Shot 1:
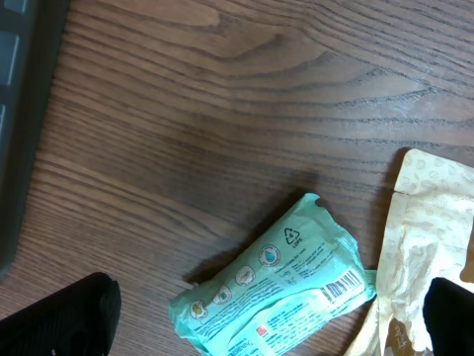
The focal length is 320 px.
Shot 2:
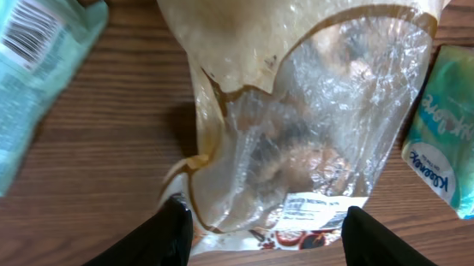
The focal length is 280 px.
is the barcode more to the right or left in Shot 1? right
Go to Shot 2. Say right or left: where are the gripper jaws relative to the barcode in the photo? right
